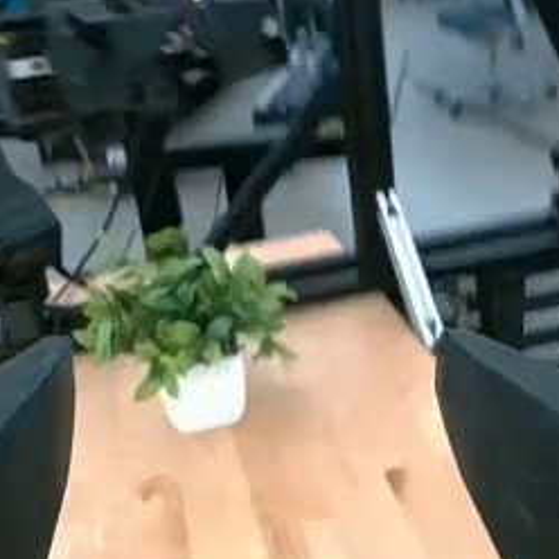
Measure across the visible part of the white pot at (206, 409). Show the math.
Actual size ~ 6.4 cm
Edge pixels: (166, 409), (244, 387)
Size in pixels = sqrt((244 - 166)**2 + (409 - 387)**2) = 81 px
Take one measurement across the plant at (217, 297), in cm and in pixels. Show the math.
Actual size ~ 11.9 cm
Edge pixels: (146, 369), (256, 259)
Size in pixels = sqrt((256 - 146)**2 + (369 - 259)**2) = 156 px
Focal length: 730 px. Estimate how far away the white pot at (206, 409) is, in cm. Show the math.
Depth = focal length * actual size / size in pixels = 730 * 6.4 / 81 = 57.7 cm
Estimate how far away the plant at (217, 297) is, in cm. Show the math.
Depth = focal length * actual size / size in pixels = 730 * 11.9 / 156 = 55.7 cm
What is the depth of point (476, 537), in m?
0.45
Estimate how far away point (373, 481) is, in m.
0.51
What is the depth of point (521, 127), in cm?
363.5
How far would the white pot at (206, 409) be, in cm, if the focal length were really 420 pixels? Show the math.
Depth = focal length * actual size / size in pixels = 420 * 6.4 / 81 = 33.2 cm
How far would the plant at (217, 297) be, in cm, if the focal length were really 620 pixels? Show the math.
Depth = focal length * actual size / size in pixels = 620 * 11.9 / 156 = 47.3 cm
